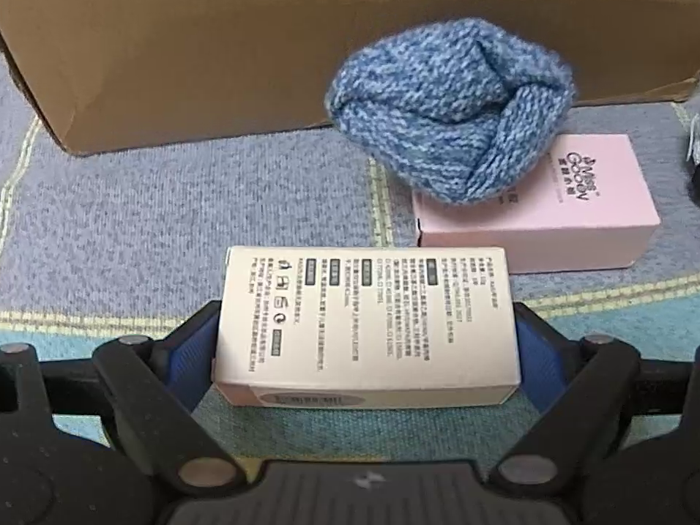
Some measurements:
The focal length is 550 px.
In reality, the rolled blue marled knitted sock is 50 mm wide.
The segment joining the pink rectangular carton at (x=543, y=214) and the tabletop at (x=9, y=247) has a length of 193 mm.
